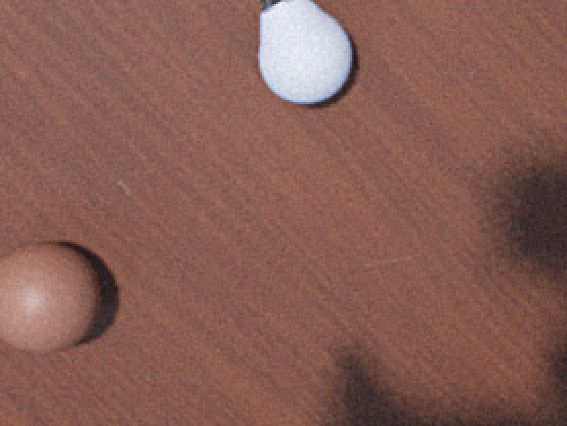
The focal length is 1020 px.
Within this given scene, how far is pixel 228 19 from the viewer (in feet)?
1.244

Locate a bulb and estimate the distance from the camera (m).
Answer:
(297, 37), 0.350 m

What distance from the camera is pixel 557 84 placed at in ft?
1.260

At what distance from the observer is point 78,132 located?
15.39 inches

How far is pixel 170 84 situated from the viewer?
0.386 meters

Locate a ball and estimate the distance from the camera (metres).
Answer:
[44,297], 0.365 metres

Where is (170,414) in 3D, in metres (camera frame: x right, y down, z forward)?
(-0.047, 0.084, 0.421)

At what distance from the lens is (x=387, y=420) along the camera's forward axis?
1.380 ft

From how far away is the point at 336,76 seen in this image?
1.169 ft

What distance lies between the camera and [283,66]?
0.352 m

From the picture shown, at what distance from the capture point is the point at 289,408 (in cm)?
42.0
